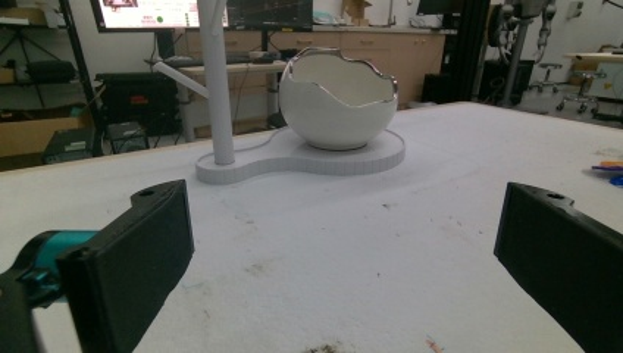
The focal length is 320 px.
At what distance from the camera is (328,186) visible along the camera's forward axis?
1.022 ft

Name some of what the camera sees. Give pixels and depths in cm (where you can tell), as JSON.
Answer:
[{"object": "upright white post", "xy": [216, 81], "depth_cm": 29.3}, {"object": "white eggshell-shaped bowl", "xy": [338, 100]}]

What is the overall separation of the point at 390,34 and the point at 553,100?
2.844 meters

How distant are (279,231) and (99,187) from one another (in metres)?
0.195

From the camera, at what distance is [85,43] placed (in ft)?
7.839

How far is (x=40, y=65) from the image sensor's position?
219.4cm

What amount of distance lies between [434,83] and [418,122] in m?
2.870

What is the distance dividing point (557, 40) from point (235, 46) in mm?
4188

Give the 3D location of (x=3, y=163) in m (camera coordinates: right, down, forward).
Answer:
(-1.714, -0.070, 1.764)

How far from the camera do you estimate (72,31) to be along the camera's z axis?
2.070 meters

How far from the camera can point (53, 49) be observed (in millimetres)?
2377

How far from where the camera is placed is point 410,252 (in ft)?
0.716

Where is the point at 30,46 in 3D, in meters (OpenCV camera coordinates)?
(-2.064, -0.955, 2.323)

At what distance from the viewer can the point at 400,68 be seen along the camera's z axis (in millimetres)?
3126

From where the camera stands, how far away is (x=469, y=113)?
0.605 m

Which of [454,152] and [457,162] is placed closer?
[457,162]

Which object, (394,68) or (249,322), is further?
(394,68)

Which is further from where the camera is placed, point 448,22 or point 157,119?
point 448,22
